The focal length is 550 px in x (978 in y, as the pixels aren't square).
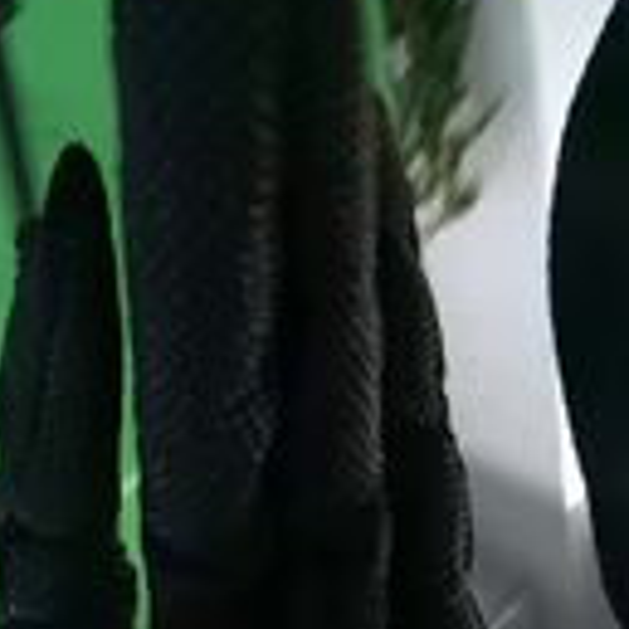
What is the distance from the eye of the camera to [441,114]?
2866 mm

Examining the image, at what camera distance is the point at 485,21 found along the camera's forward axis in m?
2.785

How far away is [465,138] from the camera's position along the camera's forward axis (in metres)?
2.901

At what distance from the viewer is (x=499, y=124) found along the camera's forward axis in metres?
2.814

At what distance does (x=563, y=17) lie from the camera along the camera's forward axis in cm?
269.8

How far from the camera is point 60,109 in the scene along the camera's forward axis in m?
1.091
